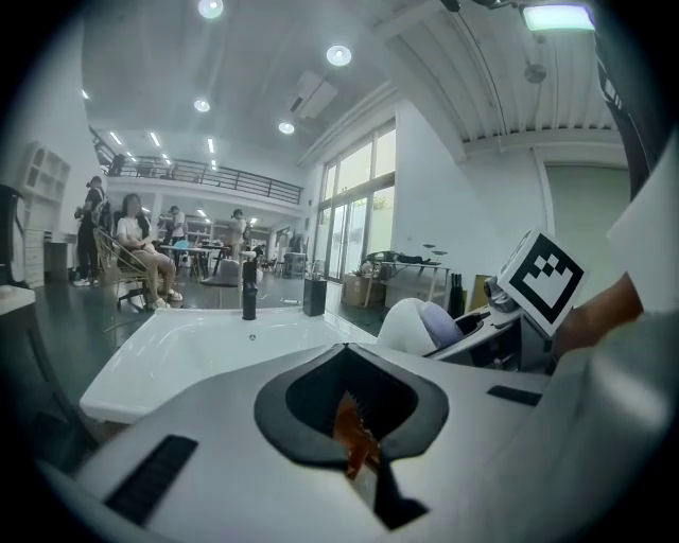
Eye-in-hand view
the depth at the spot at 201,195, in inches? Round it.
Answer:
156 inches
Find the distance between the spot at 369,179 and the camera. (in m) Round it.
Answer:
3.69 metres
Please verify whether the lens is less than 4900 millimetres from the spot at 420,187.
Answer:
yes
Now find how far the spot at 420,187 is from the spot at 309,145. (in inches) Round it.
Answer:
198 inches
